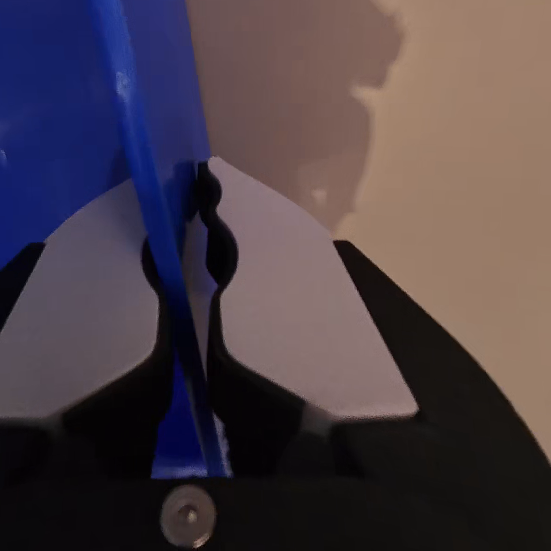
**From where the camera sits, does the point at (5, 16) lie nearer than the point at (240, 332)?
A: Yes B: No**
B

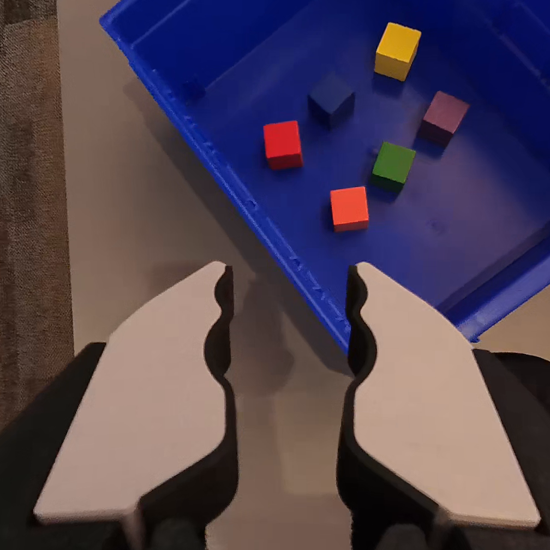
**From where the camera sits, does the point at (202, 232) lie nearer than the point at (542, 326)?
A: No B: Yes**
A

